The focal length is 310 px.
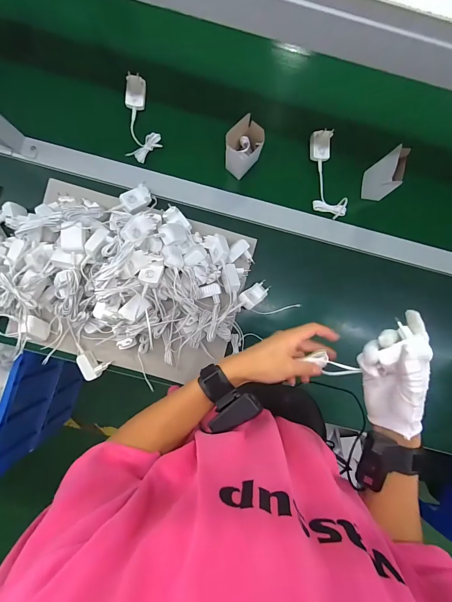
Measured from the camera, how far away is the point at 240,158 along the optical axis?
0.654 metres

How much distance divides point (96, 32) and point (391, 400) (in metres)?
1.009

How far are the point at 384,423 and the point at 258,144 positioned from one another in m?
0.559

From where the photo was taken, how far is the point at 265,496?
28.3 centimetres

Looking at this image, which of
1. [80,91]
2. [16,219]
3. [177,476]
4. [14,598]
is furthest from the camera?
[80,91]

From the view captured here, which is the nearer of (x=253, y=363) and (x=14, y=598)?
(x=14, y=598)

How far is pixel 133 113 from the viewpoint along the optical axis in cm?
70.0

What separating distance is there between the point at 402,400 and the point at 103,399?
1.451m

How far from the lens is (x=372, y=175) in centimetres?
67.8

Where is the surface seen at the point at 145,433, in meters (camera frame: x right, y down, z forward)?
(-0.098, 0.162, 0.378)

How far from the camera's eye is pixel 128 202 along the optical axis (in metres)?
0.653

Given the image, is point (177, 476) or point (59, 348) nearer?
point (177, 476)

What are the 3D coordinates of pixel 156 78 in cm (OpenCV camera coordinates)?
(-19.0, -60.9, 84.8)

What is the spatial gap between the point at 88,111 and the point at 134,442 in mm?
851

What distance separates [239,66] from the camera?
2.730 feet

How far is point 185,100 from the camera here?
34.98 inches

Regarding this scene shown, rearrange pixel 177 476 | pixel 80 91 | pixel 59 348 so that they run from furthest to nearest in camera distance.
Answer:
1. pixel 80 91
2. pixel 59 348
3. pixel 177 476

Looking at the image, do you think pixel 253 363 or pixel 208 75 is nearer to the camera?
pixel 253 363

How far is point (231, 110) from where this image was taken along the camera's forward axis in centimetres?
91.0

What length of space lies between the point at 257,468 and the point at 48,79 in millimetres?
951

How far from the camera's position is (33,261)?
0.591 metres

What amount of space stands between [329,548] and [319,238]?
603 mm

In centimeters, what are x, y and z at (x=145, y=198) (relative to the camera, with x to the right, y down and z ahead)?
(-17.2, -21.9, 66.4)
